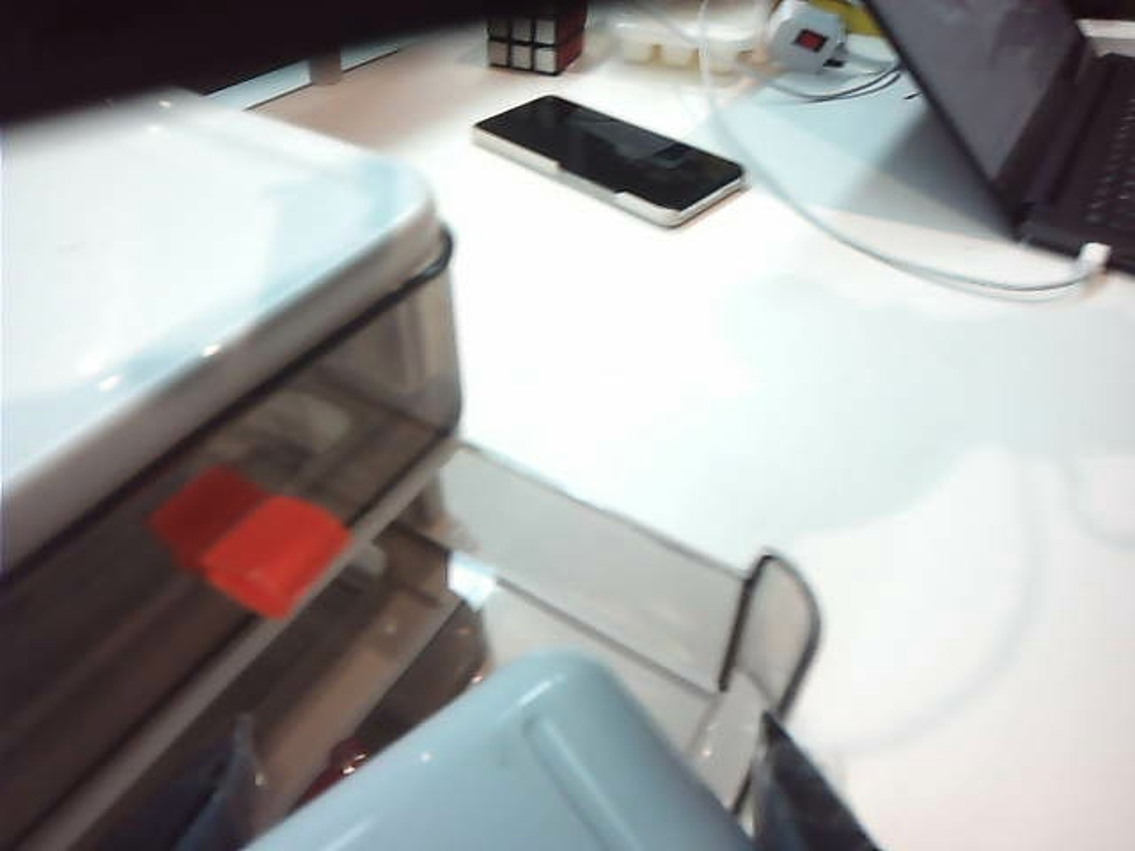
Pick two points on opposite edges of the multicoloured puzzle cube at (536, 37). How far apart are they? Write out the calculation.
Actual span ≈ 6.9 cm
Endpoints: (488, 37), (582, 37)
Span in the image = 582 − 488 = 94 px
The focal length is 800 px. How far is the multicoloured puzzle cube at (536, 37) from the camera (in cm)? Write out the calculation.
Depth = focal length × actual span / span in the image = 800 × 6.9 / 94 = 58.7 cm
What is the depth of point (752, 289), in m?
0.399
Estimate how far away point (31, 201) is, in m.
0.133
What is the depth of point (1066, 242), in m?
0.419
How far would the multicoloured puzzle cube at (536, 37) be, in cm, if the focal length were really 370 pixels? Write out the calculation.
Depth = focal length × actual span / span in the image = 370 × 6.9 / 94 = 27.2 cm
